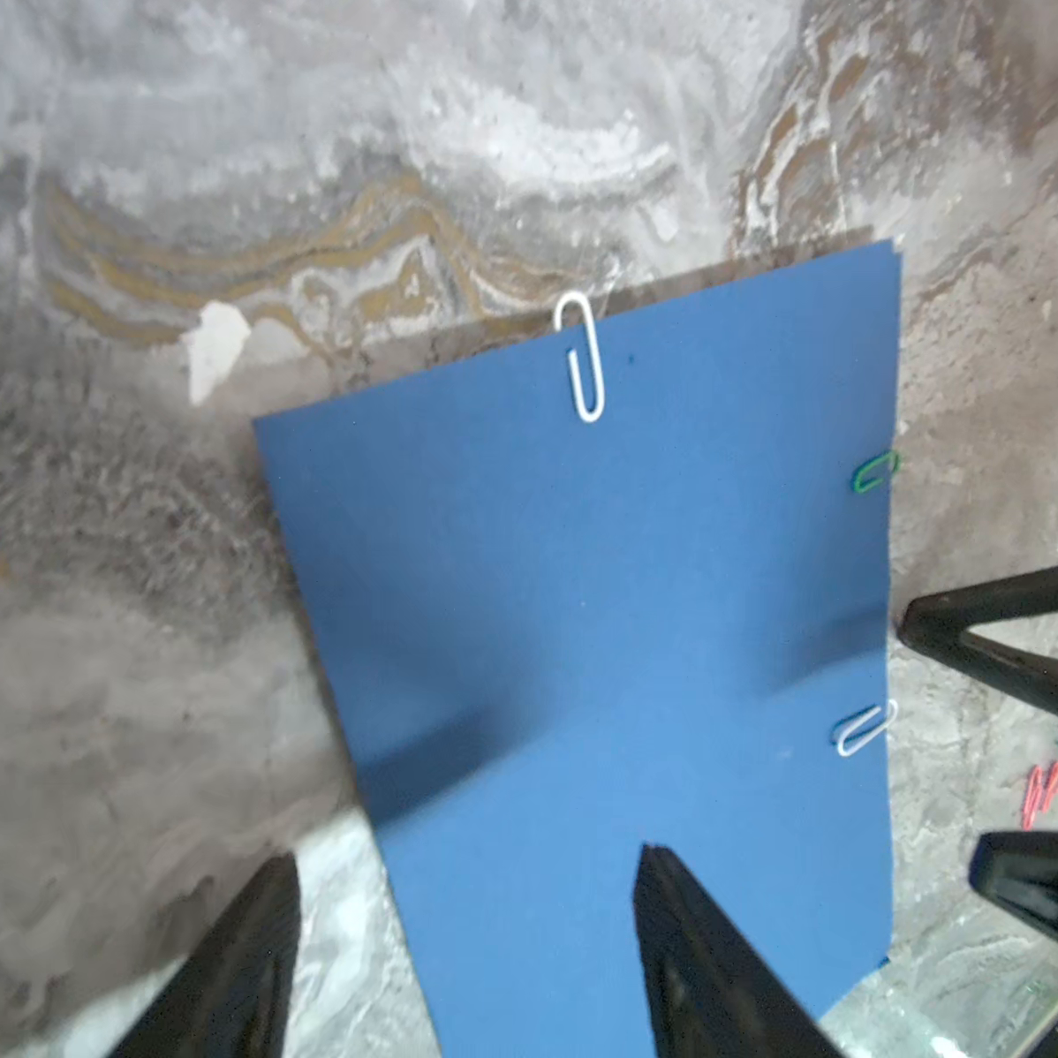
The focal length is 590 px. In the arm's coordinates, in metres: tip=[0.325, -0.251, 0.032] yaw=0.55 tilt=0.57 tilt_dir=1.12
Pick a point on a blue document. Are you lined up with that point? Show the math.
Blue document: at (599, 607)
Spot straight below the gripper: (431, 823)
Offset right in the picture: about 0.035 m
Offset up in the picture: about 0.034 m
Picture right, in the arm's axes = (cos(yaw), sin(yaw)) = (cos(0.55), sin(0.55)) = (0.853, 0.523)
Picture up, in the arm's axes = (-sin(yaw), cos(yaw)) = (-0.523, 0.853)
Move = offset right * picture right + offset up * picture up = 0.035 * (0.853, 0.523) + 0.034 * (-0.523, 0.853) = (0.012, 0.047) m
New position = tip + move = (0.325, -0.251) + (0.012, 0.047) = (0.337, -0.204) m
Distance to move = sqrt(0.012^2 + 0.047^2) = 0.049 m
Lined up (within 0.02 m)? 0.049 >= 0.02, so no
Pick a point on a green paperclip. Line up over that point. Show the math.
Green paperclip: at (864, 481)
Spot straight below the gripper: (431, 823)
Offset right in the picture: about 0.119 m
Offset up in the picture: about 0.054 m
Picture right, in the arm's axes = (cos(yaw), sin(yaw)) = (cos(0.55), sin(0.55)) = (0.853, 0.523)
Picture up, in the arm's axes = (-sin(yaw), cos(yaw)) = (-0.523, 0.853)
Move = offset right * picture right + offset up * picture up = 0.119 * (0.853, 0.523) + 0.054 * (-0.523, 0.853) = (0.073, 0.108) m
New position = tip + move = (0.325, -0.251) + (0.073, 0.108) = (0.398, -0.143) m
Distance to move = sqrt(0.073^2 + 0.108^2) = 0.130 m
Already lined up (within 0.02 m)? 0.130 >= 0.02, so no
